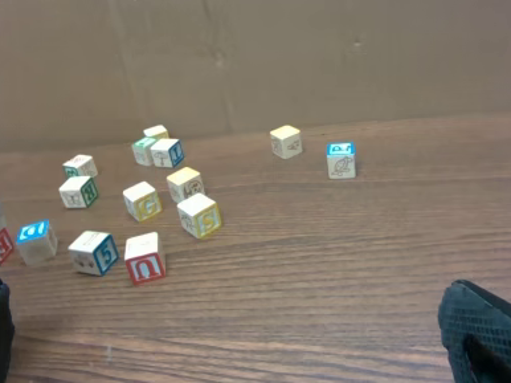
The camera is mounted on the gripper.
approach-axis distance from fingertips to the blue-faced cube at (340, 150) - 362 mm.
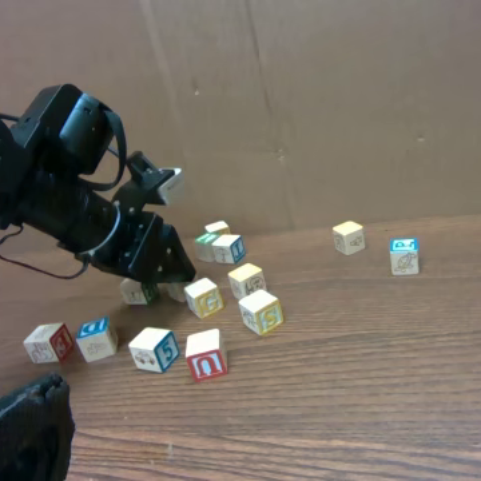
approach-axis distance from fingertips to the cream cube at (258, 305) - 290 mm.
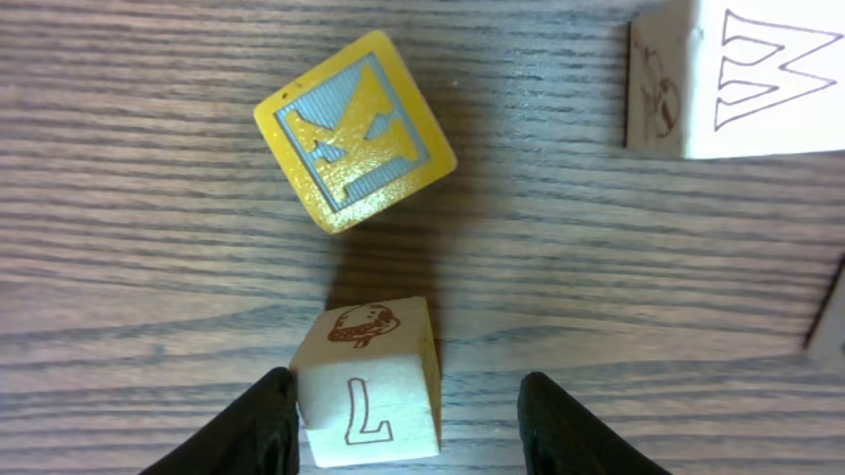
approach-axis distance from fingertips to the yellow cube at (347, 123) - 11 mm.
